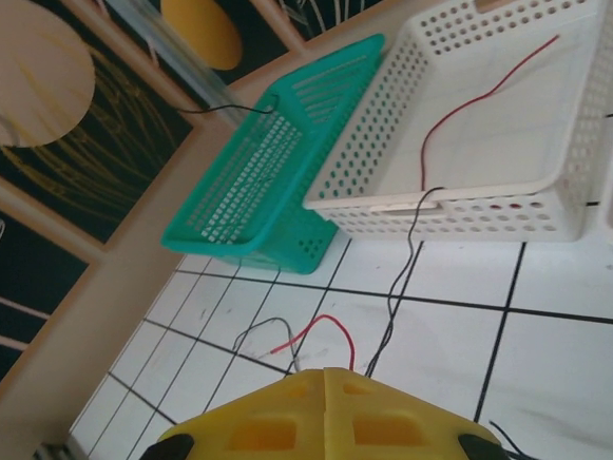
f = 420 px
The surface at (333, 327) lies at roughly 422 mm from the camera.
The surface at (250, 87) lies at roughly 879 mm from the camera.
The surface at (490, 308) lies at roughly 324 mm from the camera.
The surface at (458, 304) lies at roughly 346 mm from the camera.
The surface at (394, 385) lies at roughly 338 mm from the camera.
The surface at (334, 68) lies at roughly 619 mm from the camera.
